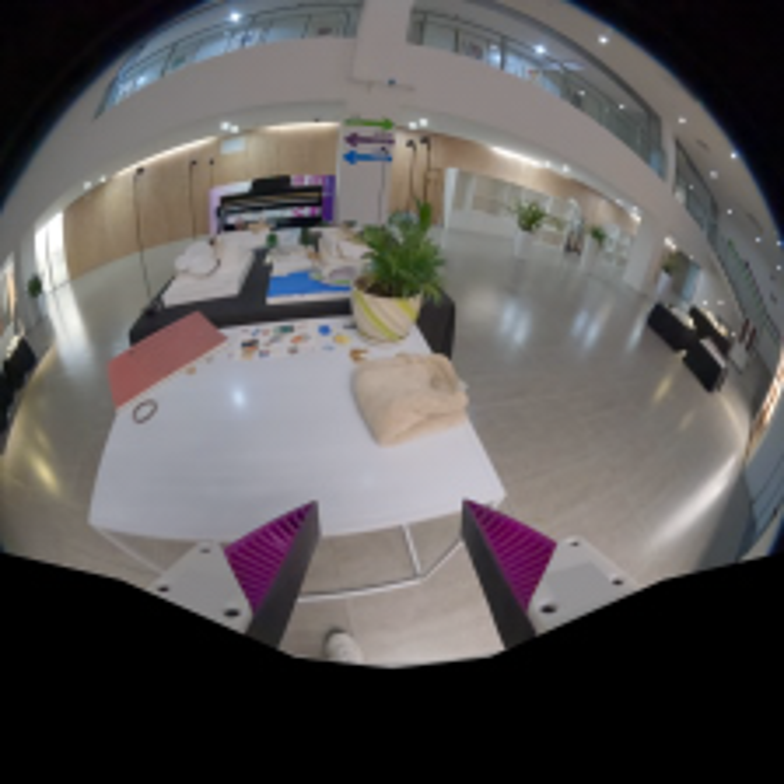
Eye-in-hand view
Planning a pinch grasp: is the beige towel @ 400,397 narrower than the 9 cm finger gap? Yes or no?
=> no
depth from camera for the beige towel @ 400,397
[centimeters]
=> It's about 56.3 cm away.
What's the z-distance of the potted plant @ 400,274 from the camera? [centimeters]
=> 61.5 cm, roughly.
